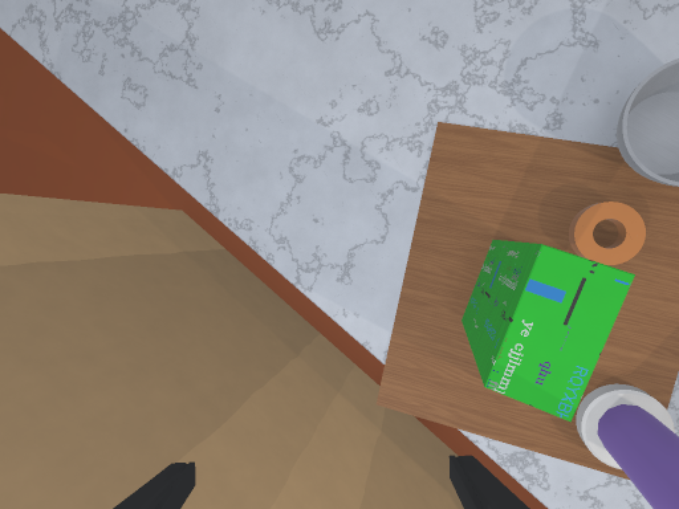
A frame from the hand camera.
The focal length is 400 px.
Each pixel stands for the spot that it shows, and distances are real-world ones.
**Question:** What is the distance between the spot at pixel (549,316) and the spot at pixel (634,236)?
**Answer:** 248 mm.

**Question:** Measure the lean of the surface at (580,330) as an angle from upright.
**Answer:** 90 deg.

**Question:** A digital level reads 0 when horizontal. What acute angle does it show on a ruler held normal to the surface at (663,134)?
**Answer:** 90 deg.

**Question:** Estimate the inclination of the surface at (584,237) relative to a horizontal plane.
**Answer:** 0 deg.

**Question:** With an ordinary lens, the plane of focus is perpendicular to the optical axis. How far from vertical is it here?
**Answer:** 77 deg.

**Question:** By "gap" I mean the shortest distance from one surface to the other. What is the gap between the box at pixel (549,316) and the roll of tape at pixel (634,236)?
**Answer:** 32 mm.

